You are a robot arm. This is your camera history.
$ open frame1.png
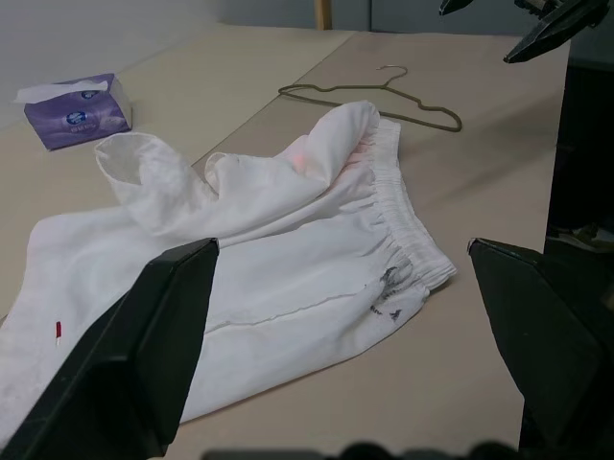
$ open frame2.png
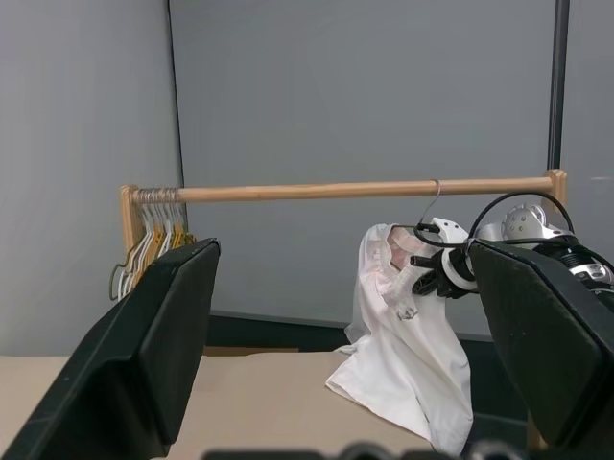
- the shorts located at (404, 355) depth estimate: 58.5 cm
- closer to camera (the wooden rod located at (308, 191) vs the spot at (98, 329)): the spot at (98, 329)
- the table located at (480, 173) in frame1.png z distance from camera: 37.9 cm
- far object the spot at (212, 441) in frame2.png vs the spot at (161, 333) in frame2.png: the spot at (212, 441) in frame2.png
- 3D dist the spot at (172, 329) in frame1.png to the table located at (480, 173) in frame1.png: 37.6 cm
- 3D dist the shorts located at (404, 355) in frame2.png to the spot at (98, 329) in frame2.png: 57.8 cm
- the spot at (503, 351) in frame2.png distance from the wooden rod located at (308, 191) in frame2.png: 64.0 cm
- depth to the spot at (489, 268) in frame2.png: 9.6 cm
